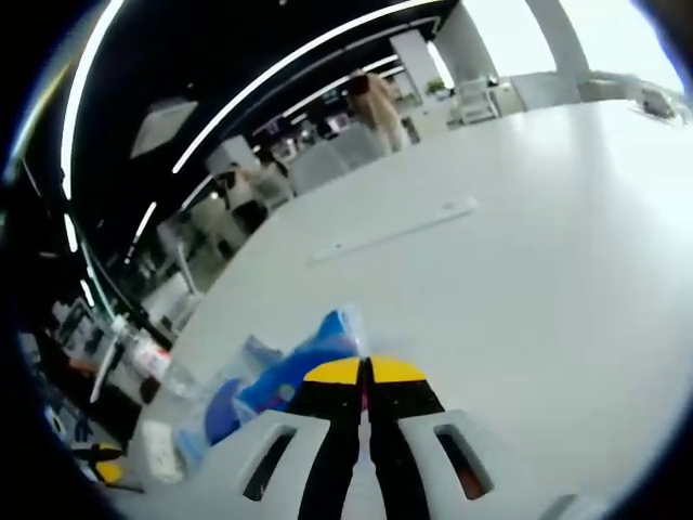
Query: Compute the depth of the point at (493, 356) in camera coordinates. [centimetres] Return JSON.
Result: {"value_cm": 14.2}
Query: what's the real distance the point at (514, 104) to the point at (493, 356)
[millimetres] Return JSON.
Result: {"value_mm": 3247}
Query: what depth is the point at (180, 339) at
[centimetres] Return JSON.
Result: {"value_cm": 45.9}
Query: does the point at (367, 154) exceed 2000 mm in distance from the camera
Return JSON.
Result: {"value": false}
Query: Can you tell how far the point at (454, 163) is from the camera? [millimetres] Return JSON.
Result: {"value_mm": 477}
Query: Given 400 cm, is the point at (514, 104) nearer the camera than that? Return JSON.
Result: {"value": true}
